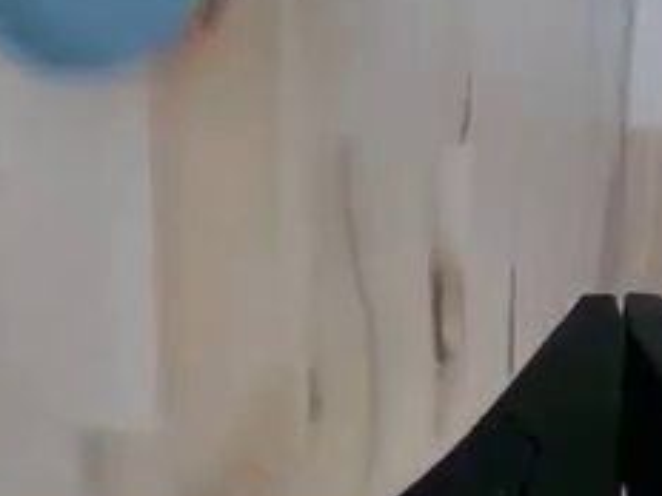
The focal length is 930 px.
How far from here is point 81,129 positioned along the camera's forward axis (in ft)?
0.891

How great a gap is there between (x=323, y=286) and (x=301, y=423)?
4.1 cm

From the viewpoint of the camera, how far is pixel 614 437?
7.0cm

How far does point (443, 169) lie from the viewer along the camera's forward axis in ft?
0.854

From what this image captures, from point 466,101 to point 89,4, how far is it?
9.8 cm

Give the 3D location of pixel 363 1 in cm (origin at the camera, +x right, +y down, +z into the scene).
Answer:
(0.9, -6.8, 25.5)

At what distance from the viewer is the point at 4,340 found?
285 millimetres

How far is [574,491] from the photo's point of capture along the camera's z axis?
62 millimetres

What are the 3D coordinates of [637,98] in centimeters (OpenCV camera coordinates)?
(8.5, -4.2, 24.9)

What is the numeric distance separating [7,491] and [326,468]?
90 mm

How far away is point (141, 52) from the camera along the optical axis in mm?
234

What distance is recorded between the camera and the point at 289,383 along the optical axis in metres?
0.277

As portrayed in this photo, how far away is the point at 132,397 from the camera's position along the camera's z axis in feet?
0.931

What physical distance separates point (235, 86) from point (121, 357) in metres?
0.083

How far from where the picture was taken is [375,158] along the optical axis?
0.860 ft

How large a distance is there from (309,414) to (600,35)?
0.446ft

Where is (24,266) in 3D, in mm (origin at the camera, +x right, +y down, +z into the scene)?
(-82, 4, 281)

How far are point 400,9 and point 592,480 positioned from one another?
20.7 centimetres
